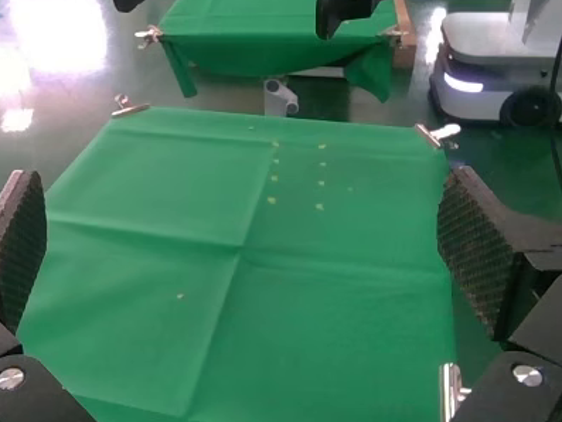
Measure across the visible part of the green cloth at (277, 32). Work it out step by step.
Real span ≈ 51.7 cm
Edge pixels: (161, 30), (381, 34)
Apparent span = sqrt((381 - 161)^2 + (34 - 30)^2) = 220 px
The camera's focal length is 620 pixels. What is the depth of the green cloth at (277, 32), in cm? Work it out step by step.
Distance from the camera = focal length * real span / apparent span = 620 * 51.7 / 220 = 145.7 cm
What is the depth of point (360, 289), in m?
0.739
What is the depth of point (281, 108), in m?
1.525
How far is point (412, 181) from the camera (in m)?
0.917
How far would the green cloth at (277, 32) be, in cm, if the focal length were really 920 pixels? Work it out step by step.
Distance from the camera = focal length * real span / apparent span = 920 * 51.7 / 220 = 216.2 cm
